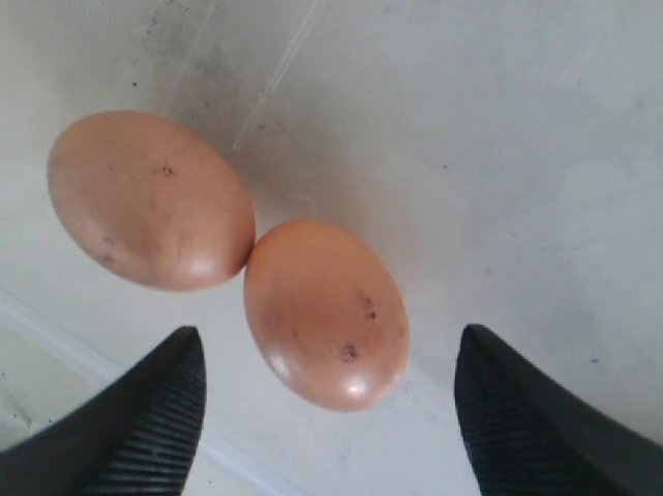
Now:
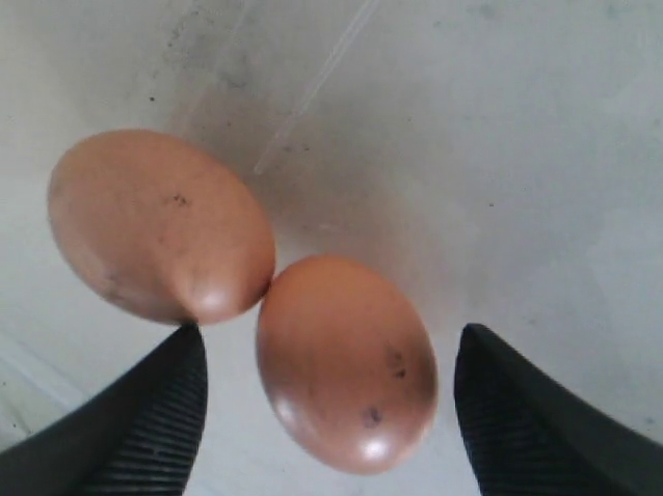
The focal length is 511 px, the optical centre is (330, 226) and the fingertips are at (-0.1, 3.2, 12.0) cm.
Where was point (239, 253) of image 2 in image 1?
[222, 221]
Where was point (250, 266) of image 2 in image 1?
[234, 233]
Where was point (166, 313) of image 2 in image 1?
[156, 276]
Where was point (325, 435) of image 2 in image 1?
[309, 370]
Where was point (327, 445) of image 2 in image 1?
[310, 384]
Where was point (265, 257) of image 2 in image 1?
[246, 225]
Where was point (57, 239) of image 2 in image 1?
[56, 206]
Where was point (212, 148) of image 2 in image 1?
[193, 126]
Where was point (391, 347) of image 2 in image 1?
[363, 293]
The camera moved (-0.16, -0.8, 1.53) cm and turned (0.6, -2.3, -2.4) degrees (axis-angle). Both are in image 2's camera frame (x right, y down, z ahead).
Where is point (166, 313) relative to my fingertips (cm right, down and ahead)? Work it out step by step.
Match in image 1: (156, 276)
Lens distortion: small
Without the rotation = (156, 276) rotated by (-0.6, 2.3, 2.4) degrees = (176, 274)
Disparity in y = 274 - 313 = -39 px
Pixels from centre = 274 - 226 = 48 px
Depth = (focal length × move down - pixels from centre × move ahead) / disparity = (511 × (-0.8) - 48 × 1.53) / (-39) = (-408.8 - 73.44) / (-39) = -482.24 / (-39) = 12.4 cm
Right of the camera = (x - centre x) × depth / focal length = (166 - 330) × 12.4 / 511 = -4.0 cm
Down from the camera = (y - centre y) × depth / focal length = (313 - 226) × 12.4 / 511 = 2.1 cm
From the fingertips = (right, down, depth) - fingertips = (-4.0, 2.1, 12.4) - (-0.1, 3.2, 12.0) = (-3.9, -1.1, 0.4) cm
Would the fingertips close on that exact spot? maybe
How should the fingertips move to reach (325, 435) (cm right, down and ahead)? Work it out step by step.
Match in image 1: (309, 370)
Lens distortion: small
Without the rotation = (309, 370) rotated by (-0.6, 2.3, 2.4) degrees = (323, 375)
Disparity in y = 375 - 435 = -60 px
Pixels from centre = 375 - 226 = 149 px
Depth = (focal length × move down - pixels from centre × move ahead) / disparity = (511 × (-0.8) - 149 × 1.53) / (-60) = (-408.8 - 227.97) / (-60) = -636.77 / (-60) = 10.6 cm
Right of the camera = (x - centre x) × depth / focal length = (325 - 330) × 10.6 / 511 = -0.1 cm
Down from the camera = (y - centre y) × depth / focal length = (435 - 226) × 10.6 / 511 = 4.3 cm
From the fingertips = (right, down, depth) - fingertips = (-0.1, 4.3, 10.6) - (-0.1, 3.2, 12.0) = (0.0, 1.1, -1.4) cm
Would the fingertips close on that exact spot? yes
